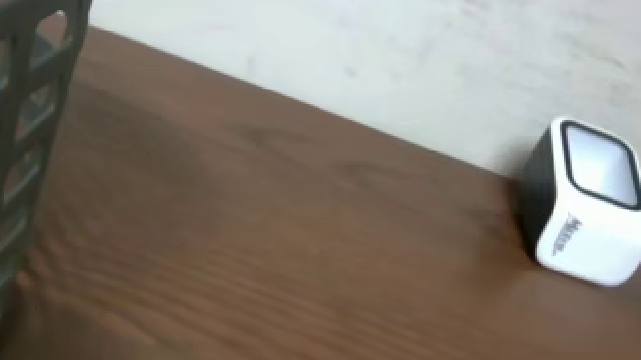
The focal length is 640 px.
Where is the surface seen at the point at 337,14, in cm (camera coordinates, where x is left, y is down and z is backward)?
(-1.5, -14.4, -56.9)

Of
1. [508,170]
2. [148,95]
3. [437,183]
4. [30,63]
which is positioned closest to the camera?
[30,63]

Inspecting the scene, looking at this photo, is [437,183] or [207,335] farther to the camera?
[437,183]

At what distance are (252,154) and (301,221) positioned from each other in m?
0.081

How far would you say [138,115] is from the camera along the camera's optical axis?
1.590 feet

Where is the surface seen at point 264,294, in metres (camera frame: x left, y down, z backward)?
(0.032, 0.066, -0.365)

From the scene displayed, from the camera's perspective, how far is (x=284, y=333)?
0.344 metres

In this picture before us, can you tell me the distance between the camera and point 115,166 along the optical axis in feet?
1.373

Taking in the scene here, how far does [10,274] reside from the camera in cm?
23.3

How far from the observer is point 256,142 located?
1.683 feet

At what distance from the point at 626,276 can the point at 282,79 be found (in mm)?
341

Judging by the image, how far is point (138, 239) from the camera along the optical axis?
36.6 cm

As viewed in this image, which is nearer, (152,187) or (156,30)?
(152,187)

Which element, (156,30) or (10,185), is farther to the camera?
(156,30)

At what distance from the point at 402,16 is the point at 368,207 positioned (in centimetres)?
18.4

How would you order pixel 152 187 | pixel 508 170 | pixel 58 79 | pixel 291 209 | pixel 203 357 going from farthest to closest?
pixel 508 170, pixel 291 209, pixel 152 187, pixel 203 357, pixel 58 79

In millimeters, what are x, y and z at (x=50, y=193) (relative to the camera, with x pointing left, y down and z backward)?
(158, 8, -373)

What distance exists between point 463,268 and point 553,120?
169 mm

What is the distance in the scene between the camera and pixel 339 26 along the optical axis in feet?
1.883

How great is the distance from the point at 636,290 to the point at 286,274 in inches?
12.64

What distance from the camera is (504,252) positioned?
0.502 m

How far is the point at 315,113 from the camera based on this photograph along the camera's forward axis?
600 mm

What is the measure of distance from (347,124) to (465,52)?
4.86 inches
